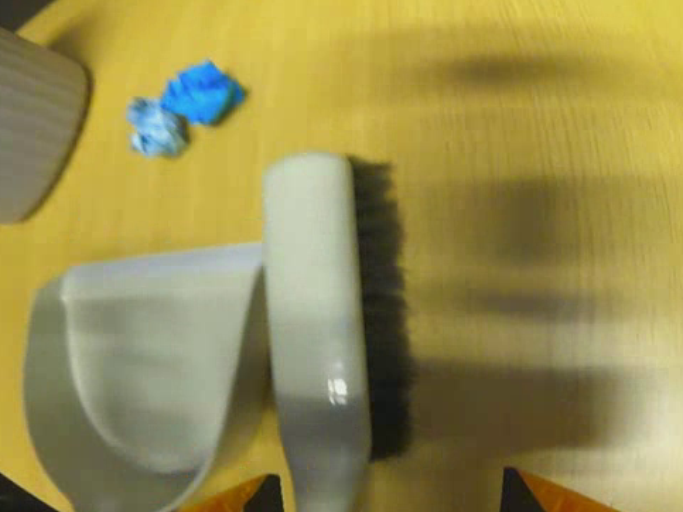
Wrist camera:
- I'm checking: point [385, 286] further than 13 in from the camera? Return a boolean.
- False
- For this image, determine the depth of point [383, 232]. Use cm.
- Approx. 20.4 cm.
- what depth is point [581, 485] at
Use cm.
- Approx. 15.3 cm.
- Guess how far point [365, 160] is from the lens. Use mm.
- Approx. 215 mm.
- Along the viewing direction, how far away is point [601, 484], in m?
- Approx. 0.150 m.
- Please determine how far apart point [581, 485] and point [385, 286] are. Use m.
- Approx. 0.130 m.
